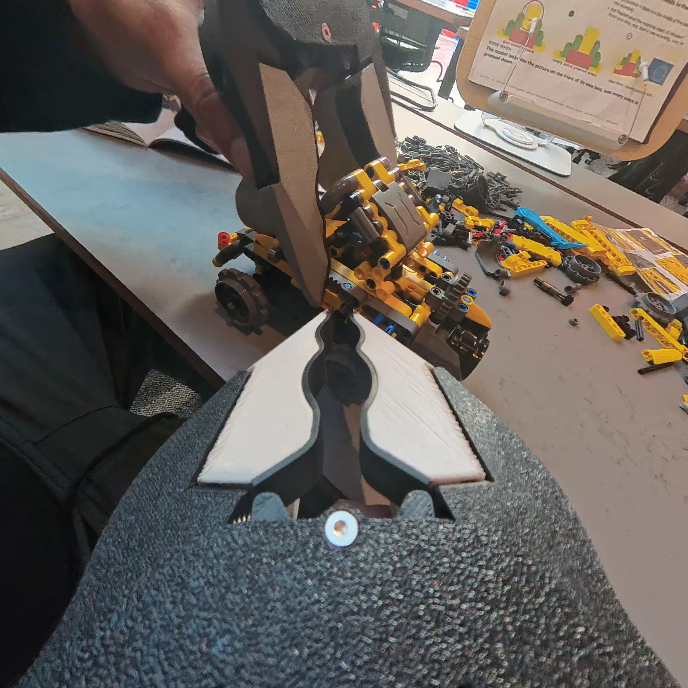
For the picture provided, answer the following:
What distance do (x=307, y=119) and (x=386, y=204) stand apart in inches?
2.01

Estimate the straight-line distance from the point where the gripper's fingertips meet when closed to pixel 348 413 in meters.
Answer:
0.061

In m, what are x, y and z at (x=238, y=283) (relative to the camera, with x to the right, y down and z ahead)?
(-0.063, -0.036, 0.172)

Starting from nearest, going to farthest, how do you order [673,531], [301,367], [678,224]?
1. [301,367]
2. [673,531]
3. [678,224]

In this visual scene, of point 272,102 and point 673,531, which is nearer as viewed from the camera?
point 272,102

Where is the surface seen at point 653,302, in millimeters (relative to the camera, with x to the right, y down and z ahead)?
(323, -43, 301)

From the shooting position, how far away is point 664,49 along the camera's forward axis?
39.6 cm

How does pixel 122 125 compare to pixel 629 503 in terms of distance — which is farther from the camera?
pixel 122 125

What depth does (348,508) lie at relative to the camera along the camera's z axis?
0.142 m

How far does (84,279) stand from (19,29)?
248 millimetres

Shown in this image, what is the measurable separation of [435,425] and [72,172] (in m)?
0.351

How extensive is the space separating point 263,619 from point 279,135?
0.490 feet

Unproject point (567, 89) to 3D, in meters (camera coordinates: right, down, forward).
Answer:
(0.324, -0.368, 0.418)

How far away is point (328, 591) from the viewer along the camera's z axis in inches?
1.74

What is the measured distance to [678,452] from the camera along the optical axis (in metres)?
0.209

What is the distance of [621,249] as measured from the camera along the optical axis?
36.2cm

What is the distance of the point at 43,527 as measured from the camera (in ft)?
0.563

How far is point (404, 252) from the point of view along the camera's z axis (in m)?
0.142

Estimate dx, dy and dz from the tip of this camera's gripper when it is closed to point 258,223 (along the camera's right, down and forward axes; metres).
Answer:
(-0.046, -0.052, 0.005)

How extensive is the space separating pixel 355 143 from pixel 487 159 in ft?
1.417

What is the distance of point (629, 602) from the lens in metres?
0.148

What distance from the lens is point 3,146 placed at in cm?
24.8

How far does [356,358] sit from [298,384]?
0.086 feet

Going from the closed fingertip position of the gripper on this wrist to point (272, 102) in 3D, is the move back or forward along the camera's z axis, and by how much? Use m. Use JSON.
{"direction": "back", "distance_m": 0.037}

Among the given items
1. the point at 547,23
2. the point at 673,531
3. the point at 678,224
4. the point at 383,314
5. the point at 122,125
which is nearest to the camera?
the point at 383,314

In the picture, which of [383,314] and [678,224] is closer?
[383,314]

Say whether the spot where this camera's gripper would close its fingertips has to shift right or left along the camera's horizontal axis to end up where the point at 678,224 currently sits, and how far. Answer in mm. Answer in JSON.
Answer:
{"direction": "right", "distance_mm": 564}
